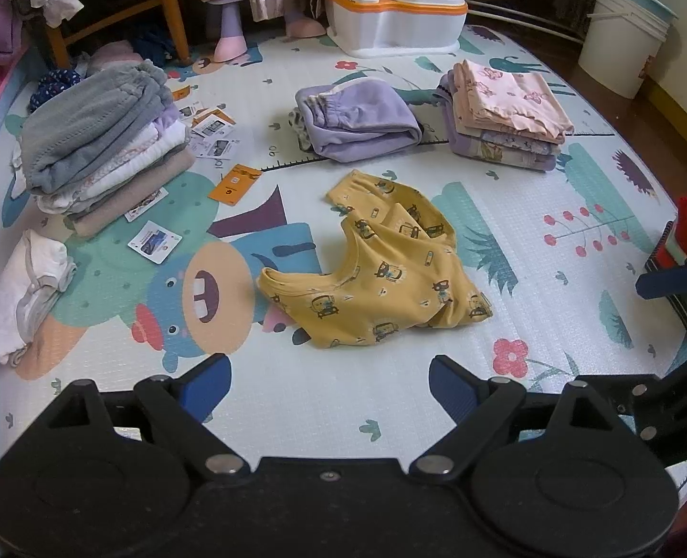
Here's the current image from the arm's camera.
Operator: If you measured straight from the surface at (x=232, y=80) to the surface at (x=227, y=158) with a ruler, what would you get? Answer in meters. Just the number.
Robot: 0.312
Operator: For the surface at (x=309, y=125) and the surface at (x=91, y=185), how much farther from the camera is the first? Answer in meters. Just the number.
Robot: 0.118
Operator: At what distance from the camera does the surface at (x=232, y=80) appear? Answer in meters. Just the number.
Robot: 0.735
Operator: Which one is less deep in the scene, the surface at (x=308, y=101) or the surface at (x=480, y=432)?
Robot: surface at (x=480, y=432)
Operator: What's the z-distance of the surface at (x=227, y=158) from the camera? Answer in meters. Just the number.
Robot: 0.583
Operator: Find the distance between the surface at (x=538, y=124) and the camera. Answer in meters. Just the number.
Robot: 0.492
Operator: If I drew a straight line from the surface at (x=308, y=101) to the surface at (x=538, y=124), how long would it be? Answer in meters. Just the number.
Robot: 0.399
